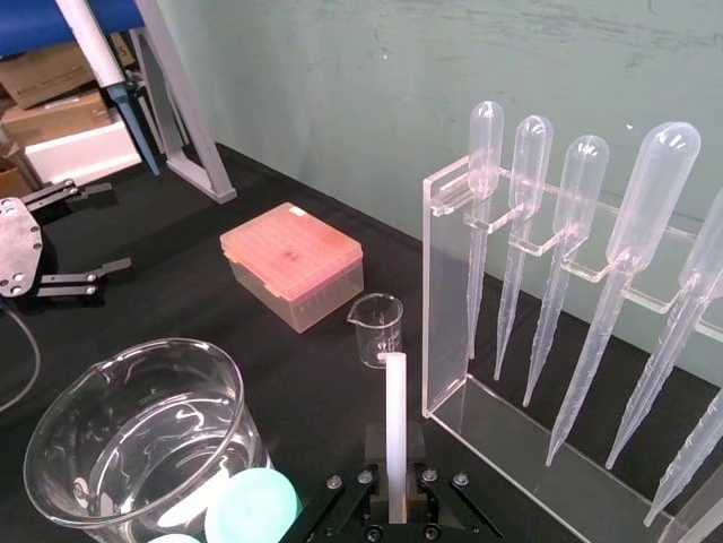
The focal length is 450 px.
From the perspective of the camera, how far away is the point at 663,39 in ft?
1.475

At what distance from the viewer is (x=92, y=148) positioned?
1432mm

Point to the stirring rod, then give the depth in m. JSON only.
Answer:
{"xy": [397, 425], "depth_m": 0.150}

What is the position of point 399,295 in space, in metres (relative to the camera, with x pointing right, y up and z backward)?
(0.032, -0.016, -0.421)

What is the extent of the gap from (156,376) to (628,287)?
0.232 metres

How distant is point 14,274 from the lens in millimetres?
287

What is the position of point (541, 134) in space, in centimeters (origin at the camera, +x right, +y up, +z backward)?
(6.4, 5.3, -16.2)

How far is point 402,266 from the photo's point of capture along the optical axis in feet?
1.490

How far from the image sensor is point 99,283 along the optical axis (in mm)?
301

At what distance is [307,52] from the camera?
87.5cm

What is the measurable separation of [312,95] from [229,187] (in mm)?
444

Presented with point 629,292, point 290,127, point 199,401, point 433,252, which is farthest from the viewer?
point 290,127

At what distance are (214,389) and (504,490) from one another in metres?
0.186

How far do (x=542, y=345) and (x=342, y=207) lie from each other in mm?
373

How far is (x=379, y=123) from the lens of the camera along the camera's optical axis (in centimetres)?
82.7

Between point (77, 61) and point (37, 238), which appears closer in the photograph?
point (37, 238)

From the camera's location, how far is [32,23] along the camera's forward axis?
42.0 centimetres

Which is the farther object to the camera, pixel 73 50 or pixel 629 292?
pixel 73 50
